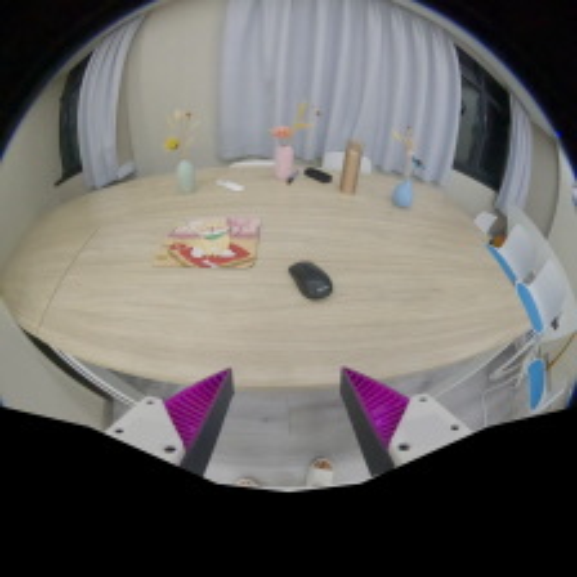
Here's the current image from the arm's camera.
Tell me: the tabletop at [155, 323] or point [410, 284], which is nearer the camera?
the tabletop at [155, 323]
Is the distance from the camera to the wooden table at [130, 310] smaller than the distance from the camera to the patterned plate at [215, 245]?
yes
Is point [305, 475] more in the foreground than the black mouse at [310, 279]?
no
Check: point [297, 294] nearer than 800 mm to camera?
yes
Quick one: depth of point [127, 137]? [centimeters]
approx. 94.2 cm
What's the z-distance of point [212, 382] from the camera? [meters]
approx. 0.131 m
